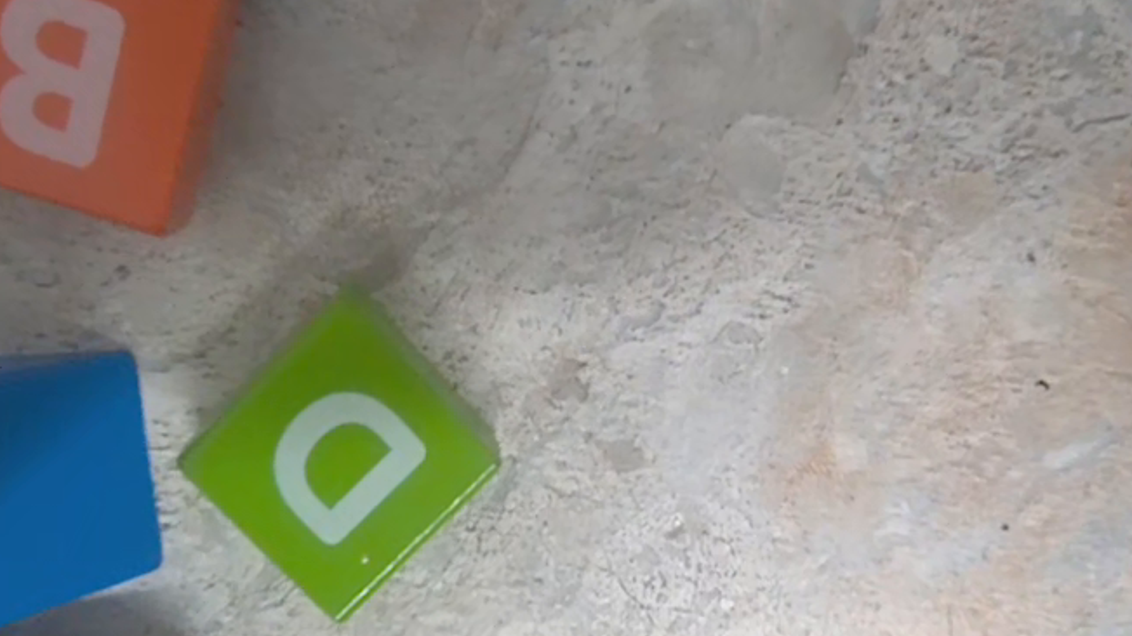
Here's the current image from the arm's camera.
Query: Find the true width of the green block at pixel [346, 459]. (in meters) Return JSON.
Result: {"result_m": 0.030}
